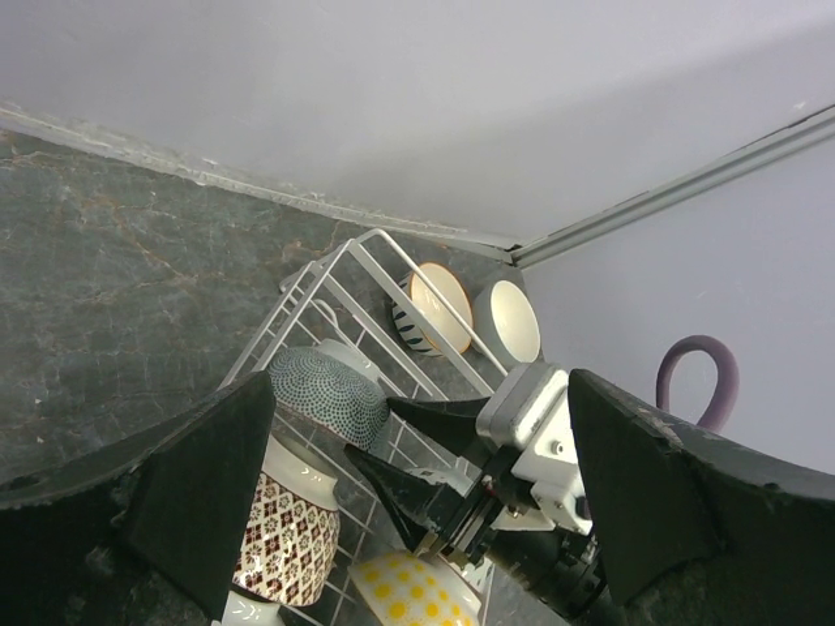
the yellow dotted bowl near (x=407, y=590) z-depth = 33.8 cm.
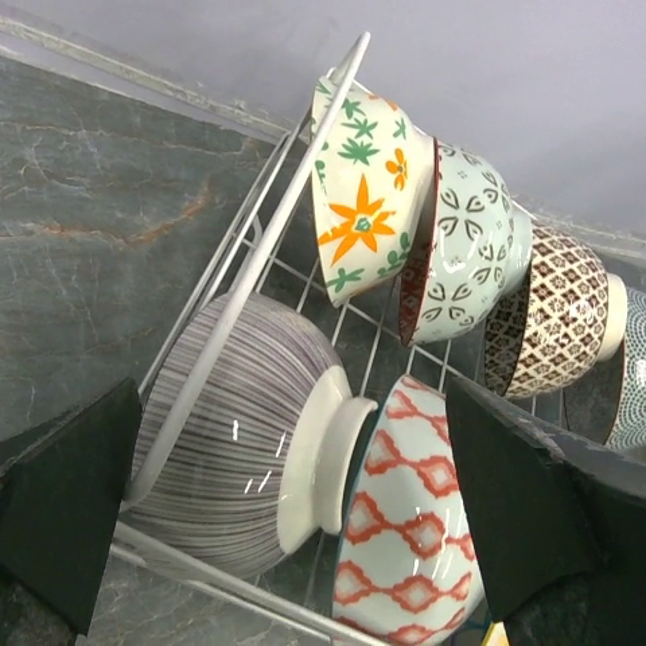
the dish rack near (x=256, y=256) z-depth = 16.8 cm.
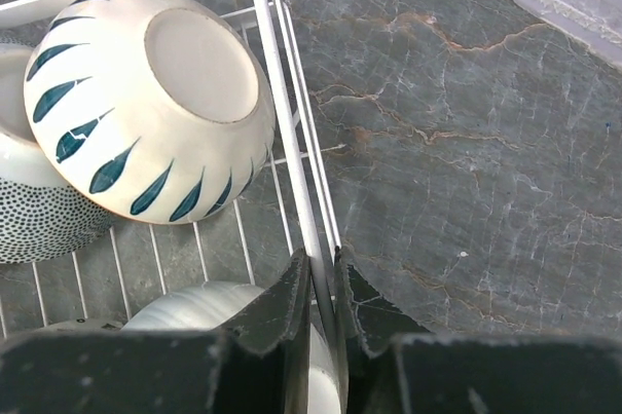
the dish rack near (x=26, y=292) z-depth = 29.2 cm.
